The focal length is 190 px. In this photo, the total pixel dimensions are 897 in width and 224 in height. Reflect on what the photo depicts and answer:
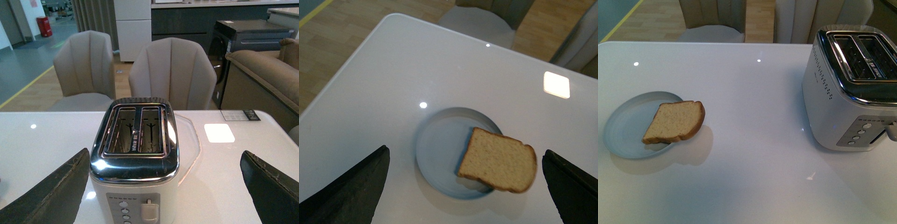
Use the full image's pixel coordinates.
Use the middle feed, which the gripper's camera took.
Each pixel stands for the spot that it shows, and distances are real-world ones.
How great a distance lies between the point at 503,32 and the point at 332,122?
3.336ft

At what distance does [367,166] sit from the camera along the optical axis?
3.13 inches

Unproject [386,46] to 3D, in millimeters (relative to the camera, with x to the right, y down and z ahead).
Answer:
(-184, -201, 551)

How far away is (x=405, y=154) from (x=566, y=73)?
0.588 metres

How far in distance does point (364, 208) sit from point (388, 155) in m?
0.029

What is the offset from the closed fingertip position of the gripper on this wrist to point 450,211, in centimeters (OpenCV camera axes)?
(-0.4, 16.0, 24.5)

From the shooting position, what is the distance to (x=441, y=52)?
0.579 metres

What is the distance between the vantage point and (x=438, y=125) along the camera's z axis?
17.26 inches

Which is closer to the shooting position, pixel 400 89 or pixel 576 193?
pixel 576 193

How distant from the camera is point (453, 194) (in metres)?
0.361

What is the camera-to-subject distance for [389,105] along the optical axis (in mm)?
448

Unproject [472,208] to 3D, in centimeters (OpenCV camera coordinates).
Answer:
(4.5, 18.0, 35.3)

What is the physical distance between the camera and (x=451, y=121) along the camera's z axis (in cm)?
44.8

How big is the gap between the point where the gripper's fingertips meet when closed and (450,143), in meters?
0.319

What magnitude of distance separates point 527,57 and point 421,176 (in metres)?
0.528

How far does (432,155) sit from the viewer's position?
1.301ft

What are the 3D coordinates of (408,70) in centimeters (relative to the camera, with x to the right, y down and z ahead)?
(-11.1, -12.3, 51.8)

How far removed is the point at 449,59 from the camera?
56.9 cm

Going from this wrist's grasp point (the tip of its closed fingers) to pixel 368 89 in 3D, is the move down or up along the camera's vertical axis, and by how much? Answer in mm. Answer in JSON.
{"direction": "up", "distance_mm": 83}

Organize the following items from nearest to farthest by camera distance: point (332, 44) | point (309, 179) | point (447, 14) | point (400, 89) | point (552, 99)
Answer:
1. point (309, 179)
2. point (400, 89)
3. point (552, 99)
4. point (447, 14)
5. point (332, 44)

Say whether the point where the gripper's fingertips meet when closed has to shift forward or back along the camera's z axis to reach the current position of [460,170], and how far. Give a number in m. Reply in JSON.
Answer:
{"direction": "forward", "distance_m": 0.276}

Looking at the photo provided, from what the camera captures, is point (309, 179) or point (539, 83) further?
point (539, 83)

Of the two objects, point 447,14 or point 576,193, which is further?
point 447,14

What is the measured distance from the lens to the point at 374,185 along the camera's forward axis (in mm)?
84

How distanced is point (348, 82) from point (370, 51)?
0.400 ft

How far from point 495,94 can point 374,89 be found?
1.054 ft

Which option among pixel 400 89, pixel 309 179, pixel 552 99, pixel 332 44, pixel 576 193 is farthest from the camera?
pixel 332 44
